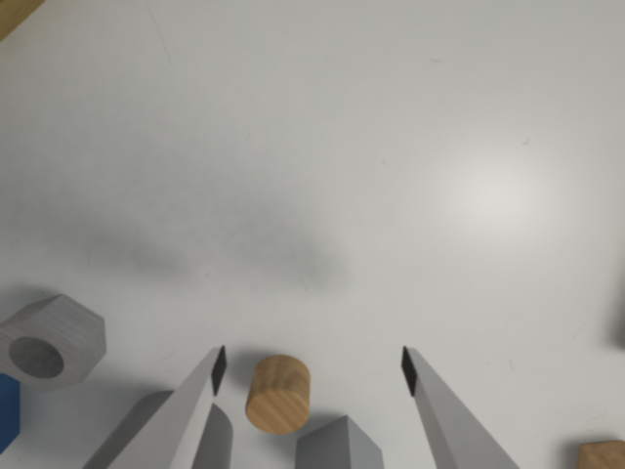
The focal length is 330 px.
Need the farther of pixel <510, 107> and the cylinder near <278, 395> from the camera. the cylinder near <278, 395>
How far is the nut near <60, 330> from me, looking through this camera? ~14.8 cm
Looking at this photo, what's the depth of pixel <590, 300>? ~15.5 cm
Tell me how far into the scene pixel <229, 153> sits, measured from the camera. ~13.4 cm
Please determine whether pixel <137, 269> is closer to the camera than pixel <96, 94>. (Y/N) N
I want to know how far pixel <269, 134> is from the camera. ~13.1 cm
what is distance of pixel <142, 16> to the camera ~11.7 cm
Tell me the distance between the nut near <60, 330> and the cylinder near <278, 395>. ~10.2 cm
